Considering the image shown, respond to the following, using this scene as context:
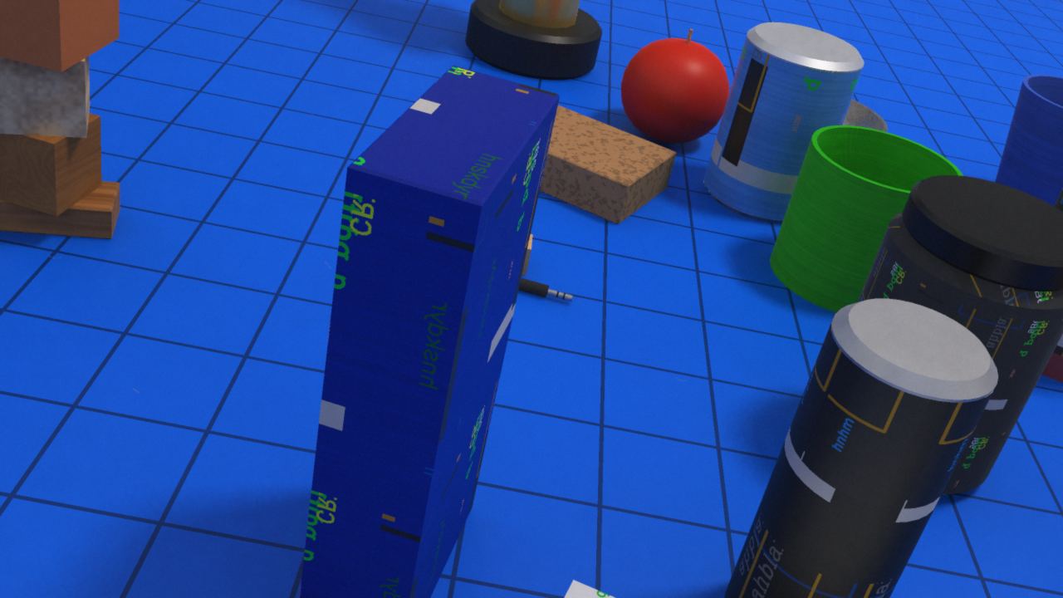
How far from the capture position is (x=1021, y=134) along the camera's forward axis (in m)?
0.778

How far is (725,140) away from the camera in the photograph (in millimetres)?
714

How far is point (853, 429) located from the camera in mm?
347

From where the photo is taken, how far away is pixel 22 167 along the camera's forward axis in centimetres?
52.7

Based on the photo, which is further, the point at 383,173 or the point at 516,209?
the point at 516,209

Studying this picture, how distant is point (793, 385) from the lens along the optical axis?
564 millimetres

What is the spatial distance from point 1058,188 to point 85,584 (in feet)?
2.201

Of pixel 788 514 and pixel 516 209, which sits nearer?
pixel 516 209

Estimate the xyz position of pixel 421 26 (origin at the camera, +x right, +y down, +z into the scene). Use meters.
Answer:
(-0.090, -0.222, 0.913)

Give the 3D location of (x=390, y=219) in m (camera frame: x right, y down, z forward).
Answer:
(-0.036, -0.020, 0.288)

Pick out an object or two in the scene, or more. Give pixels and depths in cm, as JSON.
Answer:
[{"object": "can", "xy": [778, 115], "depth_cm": 68.1}, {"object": "cube", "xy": [50, 169], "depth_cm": 52.4}]

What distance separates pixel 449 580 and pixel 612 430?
0.405ft

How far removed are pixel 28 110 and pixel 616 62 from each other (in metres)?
0.525

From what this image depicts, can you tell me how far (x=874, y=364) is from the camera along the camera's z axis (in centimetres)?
33.8

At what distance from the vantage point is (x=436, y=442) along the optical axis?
1.048ft

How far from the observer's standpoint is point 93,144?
55.0 centimetres

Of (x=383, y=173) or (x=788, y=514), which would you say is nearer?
(x=383, y=173)

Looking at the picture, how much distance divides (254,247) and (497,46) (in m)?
0.341
